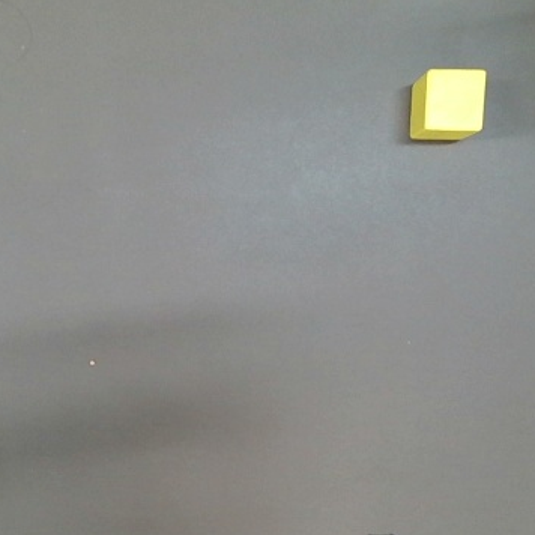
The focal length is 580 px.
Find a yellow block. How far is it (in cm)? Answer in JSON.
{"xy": [447, 93], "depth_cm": 48.6}
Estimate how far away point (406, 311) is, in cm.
56.3
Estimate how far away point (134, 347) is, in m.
0.58
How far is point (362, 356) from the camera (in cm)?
57.2
